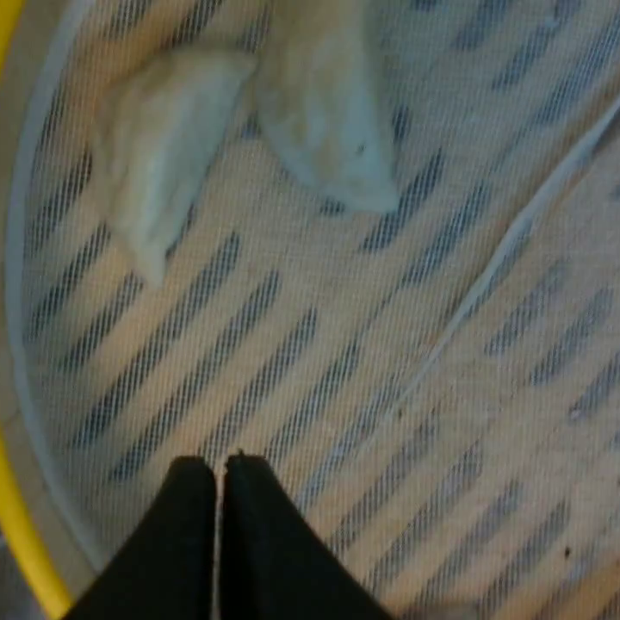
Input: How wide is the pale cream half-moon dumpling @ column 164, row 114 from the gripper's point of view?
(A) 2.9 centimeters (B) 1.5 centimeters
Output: A
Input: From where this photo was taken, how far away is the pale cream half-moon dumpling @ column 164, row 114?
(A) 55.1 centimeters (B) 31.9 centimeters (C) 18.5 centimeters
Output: C
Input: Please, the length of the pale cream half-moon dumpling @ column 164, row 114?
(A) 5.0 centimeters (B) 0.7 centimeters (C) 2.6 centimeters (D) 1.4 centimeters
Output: A
